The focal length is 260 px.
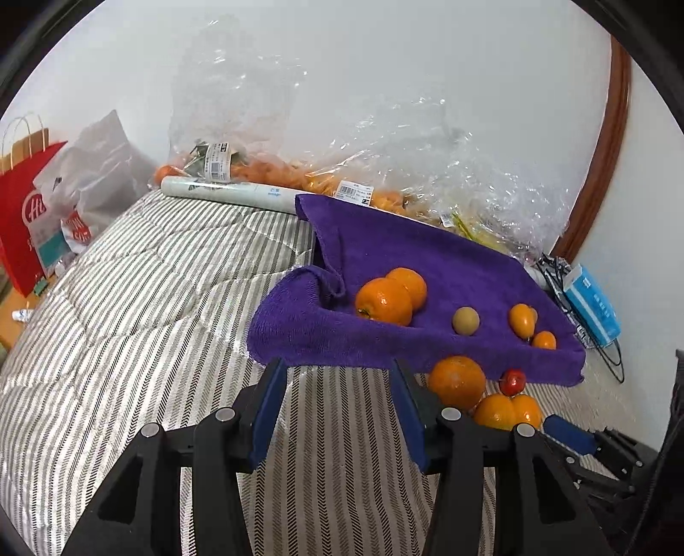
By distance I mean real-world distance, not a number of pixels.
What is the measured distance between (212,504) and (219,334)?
0.465 ft

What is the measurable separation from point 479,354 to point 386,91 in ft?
1.43

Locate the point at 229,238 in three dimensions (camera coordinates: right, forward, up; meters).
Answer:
(-0.115, 0.260, 0.062)

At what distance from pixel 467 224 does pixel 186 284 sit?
1.279ft

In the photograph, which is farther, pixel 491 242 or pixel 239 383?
pixel 491 242

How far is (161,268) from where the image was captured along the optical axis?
7.90 inches

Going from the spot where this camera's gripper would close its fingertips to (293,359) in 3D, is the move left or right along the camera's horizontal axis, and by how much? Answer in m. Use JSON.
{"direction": "left", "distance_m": 0.027}

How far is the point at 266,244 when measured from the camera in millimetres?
268

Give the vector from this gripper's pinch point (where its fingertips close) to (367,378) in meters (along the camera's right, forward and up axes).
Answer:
(0.021, 0.044, -0.022)

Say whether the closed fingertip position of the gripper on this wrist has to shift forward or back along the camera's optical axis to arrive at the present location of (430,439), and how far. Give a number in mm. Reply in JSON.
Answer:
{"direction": "back", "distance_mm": 63}

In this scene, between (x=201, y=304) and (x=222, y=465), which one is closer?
(x=222, y=465)

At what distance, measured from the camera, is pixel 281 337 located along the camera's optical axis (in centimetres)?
15.7

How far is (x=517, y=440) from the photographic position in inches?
2.23

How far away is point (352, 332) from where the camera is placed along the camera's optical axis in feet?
0.53

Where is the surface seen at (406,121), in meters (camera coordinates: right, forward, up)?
(0.111, 0.340, 0.278)

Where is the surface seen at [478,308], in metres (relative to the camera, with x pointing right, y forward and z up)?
(0.161, 0.269, -0.014)

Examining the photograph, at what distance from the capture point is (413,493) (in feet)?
0.38

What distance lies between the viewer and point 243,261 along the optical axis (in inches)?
9.24

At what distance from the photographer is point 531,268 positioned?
0.39 metres

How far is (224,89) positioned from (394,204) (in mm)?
293

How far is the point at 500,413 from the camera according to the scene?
0.463 feet

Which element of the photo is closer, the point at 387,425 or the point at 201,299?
the point at 387,425

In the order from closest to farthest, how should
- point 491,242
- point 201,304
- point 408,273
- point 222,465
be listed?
1. point 222,465
2. point 201,304
3. point 408,273
4. point 491,242

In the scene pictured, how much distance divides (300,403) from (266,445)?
0.242 feet

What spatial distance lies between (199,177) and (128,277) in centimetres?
18.0

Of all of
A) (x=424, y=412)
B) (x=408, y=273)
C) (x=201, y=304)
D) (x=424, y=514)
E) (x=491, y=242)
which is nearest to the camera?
(x=424, y=412)

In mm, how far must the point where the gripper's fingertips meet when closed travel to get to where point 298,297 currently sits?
54
